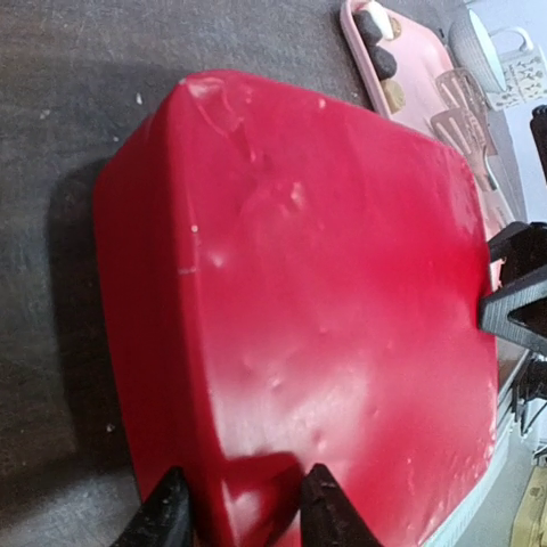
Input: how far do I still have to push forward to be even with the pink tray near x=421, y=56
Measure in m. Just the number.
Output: 0.325
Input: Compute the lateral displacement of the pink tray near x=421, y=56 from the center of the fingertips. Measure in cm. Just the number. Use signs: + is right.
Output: +17.9
